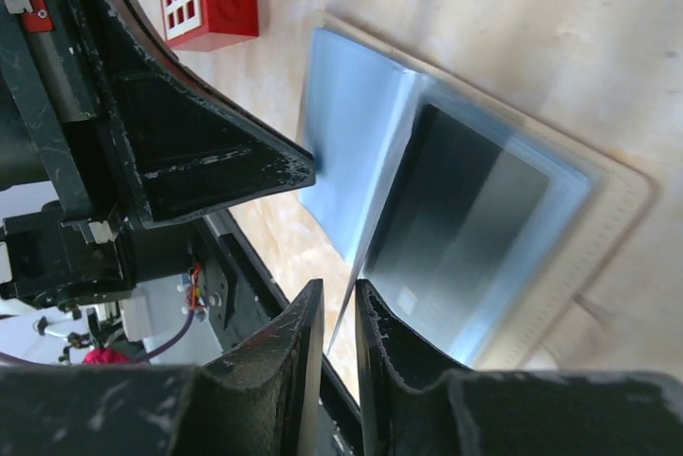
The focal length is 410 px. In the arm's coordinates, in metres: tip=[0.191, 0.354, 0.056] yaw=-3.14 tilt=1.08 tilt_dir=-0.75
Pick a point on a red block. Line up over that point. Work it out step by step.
Red block: pixel (209, 24)
Going straight down, the gripper lands at: (413, 268)
Error right in the picture ≈ -0.139 m
Error up in the picture ≈ 0.117 m
Picture right, in the arm's axes = (cos(yaw), sin(yaw)) = (cos(-3.14), sin(-3.14)) = (-1.000, -0.002)
Picture up, in the arm's axes = (-sin(yaw), cos(yaw)) = (0.002, -1.000)
Move = error right * picture right + error up * picture up = -0.139 * (-1.000, -0.002) + 0.117 * (0.002, -1.000) = (0.139, -0.117) m
Target = tip + move = (0.191, 0.354) + (0.139, -0.117) = (0.330, 0.237) m
Length of the move = sqrt(0.139^2 + (-0.117)^2) = 0.182 m
Lined up before moving (within 0.02 m)? 0.182 >= 0.02, so no
